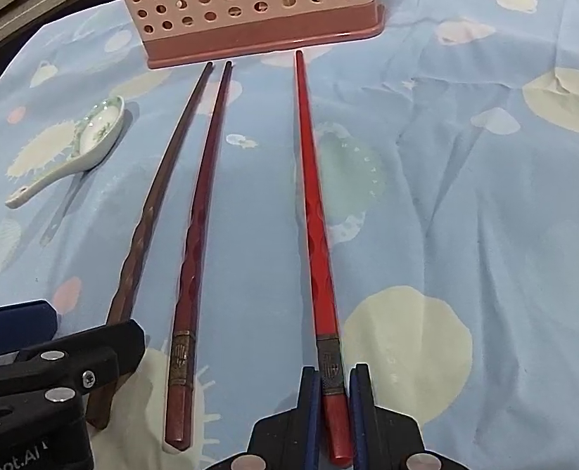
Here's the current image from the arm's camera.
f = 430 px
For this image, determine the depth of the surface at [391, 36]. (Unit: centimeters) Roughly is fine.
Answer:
The surface at [391, 36] appears at a camera distance of 26 cm.
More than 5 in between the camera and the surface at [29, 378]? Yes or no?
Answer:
No.
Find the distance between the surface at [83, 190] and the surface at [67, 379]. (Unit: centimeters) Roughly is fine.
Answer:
Going straight from the surface at [83, 190] to the surface at [67, 379] covers 15 cm.
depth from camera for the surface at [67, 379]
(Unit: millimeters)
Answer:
Seen from the camera, the surface at [67, 379] lies at a depth of 102 mm.
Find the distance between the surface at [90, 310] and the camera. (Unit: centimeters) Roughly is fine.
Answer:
The camera sees the surface at [90, 310] at a depth of 17 cm.
